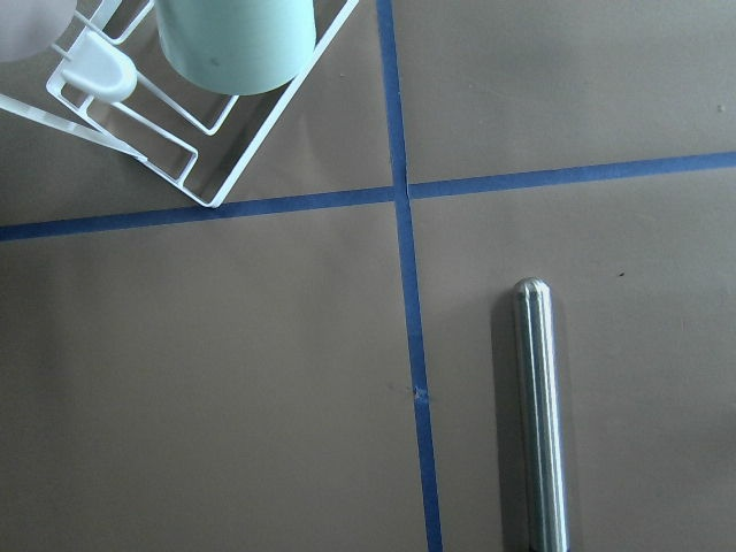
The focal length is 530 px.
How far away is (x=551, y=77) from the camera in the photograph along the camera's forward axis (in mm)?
343

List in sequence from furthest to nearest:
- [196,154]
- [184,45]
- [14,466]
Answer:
[14,466] → [196,154] → [184,45]

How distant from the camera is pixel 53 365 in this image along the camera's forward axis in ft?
1.19

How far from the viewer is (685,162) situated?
34.2 centimetres

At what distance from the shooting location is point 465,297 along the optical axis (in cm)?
35.2

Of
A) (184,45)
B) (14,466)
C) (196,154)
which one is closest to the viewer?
(184,45)

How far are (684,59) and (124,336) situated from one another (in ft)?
1.34

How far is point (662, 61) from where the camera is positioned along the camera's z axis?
33.9cm

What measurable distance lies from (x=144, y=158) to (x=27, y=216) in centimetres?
9.3

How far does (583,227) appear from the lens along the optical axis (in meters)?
0.35

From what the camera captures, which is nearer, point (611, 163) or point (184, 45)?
point (184, 45)

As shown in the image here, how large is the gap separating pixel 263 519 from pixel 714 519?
302 millimetres

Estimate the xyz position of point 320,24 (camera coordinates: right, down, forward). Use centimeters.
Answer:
(-3.1, -16.4, 34.4)

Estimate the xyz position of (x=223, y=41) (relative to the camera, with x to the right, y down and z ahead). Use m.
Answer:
(-0.063, -0.103, 0.233)

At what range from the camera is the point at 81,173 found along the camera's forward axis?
0.36 m

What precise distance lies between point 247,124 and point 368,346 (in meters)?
0.17

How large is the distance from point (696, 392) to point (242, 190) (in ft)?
1.07

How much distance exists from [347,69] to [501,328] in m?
0.20

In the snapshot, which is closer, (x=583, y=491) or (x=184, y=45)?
(x=184, y=45)

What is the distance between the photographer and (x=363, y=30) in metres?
0.34

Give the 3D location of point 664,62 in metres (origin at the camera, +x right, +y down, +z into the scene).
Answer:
(0.188, -0.138, 0.339)

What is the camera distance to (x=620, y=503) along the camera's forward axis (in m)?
0.36
